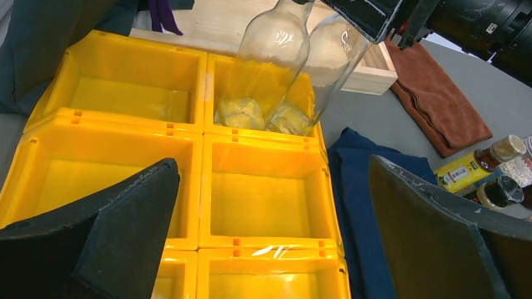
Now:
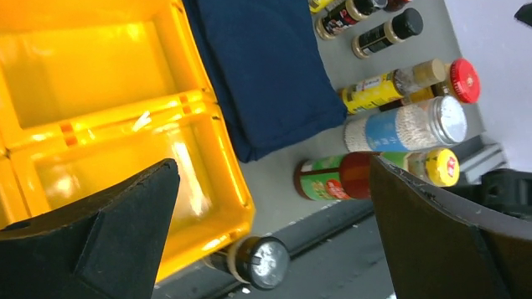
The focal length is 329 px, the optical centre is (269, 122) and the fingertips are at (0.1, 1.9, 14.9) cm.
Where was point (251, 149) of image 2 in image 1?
out of view
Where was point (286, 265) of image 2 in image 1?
out of view
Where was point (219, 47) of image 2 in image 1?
[353, 210]
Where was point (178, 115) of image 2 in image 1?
[314, 257]
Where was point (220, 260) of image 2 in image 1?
out of view
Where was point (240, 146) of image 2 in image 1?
out of view
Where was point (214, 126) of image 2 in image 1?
[339, 278]
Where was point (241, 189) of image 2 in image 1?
out of view
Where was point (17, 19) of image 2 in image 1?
[224, 163]
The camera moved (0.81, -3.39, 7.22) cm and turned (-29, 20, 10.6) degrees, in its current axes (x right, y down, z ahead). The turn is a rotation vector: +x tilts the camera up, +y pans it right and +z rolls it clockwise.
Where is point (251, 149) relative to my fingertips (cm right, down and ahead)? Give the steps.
Same point in image 1: out of view, so can't triangulate
Depth ≈ 37.6 cm
Right of the camera = (x − centre x) × depth ÷ focal length = (251 − 269) × 37.6 ÷ 329 = -2.1 cm
Down from the camera = (y − centre y) × depth ÷ focal length = (149 − 122) × 37.6 ÷ 329 = 3.1 cm
Offset = (right, down, depth) − fingertips = (-2.1, 3.1, 37.6) − (0.1, 1.9, 14.9) = (-2.2, 1.2, 22.7) cm
Would the fingertips close on that exact spot? no
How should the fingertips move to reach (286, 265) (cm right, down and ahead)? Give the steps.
Same point in image 1: out of view, so can't triangulate
Depth ≈ 26.5 cm
Right of the camera ≈ 1.4 cm
Down from the camera ≈ 11.7 cm
Offset = (right, down, depth) − fingertips = (1.4, 11.7, 26.5) − (0.1, 1.9, 14.9) = (1.3, 9.8, 11.6) cm
Would the fingertips close on that exact spot? no
